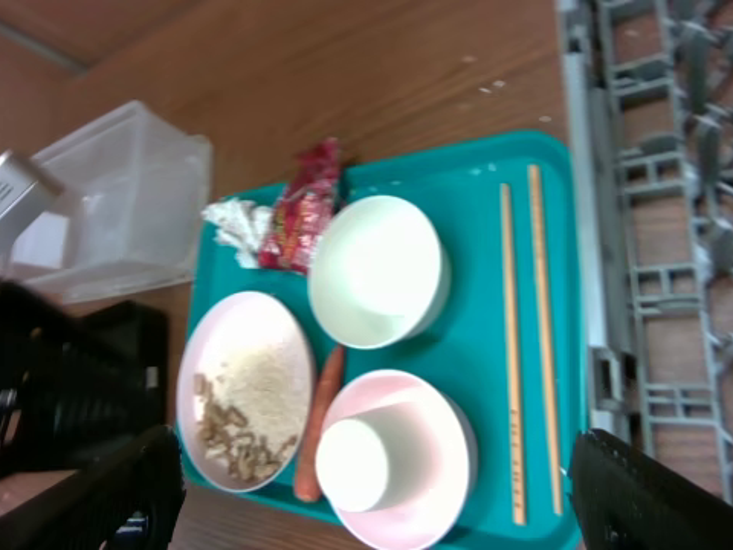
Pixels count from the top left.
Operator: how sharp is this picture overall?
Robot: it's a bit soft and blurry, so fine details and small print are hard to make out.
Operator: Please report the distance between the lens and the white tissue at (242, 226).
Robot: About 49.5 cm.
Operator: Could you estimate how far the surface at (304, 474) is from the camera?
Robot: About 40.3 cm.
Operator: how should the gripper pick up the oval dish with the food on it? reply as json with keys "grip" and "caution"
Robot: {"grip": "pinch the rim gently and keep the dish level", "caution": "don't tilt it or the loose food will spill"}
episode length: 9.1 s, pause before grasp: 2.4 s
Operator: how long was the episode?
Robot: 9.1 s
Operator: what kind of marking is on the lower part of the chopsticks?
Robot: small dark printed characters
